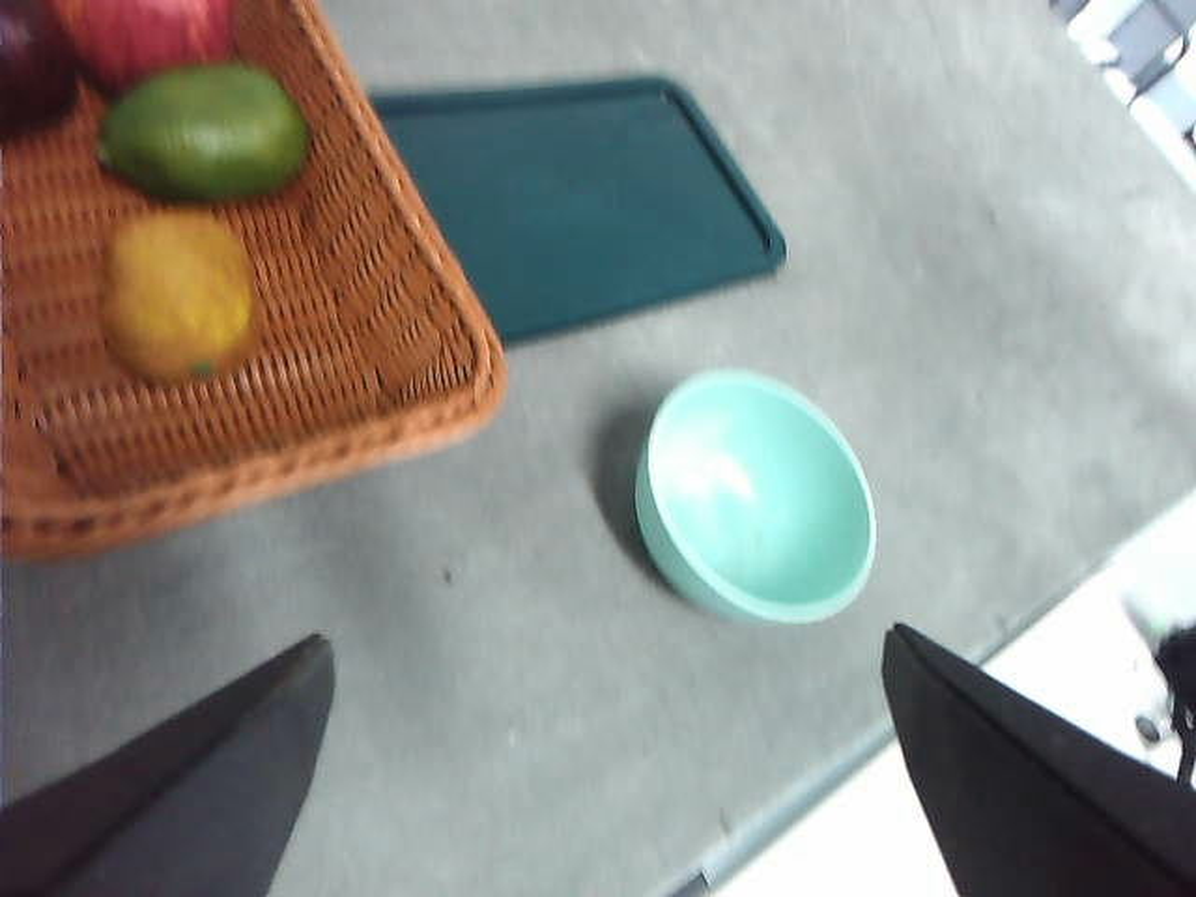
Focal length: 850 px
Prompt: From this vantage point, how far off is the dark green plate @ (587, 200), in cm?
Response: It's about 50.3 cm away.

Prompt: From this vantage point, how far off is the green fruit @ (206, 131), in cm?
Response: It's about 34.8 cm away.

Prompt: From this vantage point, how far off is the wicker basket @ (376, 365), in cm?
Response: It's about 38.6 cm away.

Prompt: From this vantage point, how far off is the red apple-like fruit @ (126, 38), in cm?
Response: It's about 34.8 cm away.

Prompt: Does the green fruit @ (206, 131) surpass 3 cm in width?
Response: yes

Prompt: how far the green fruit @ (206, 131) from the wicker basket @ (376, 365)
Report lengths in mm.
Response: Best guess: 115 mm.

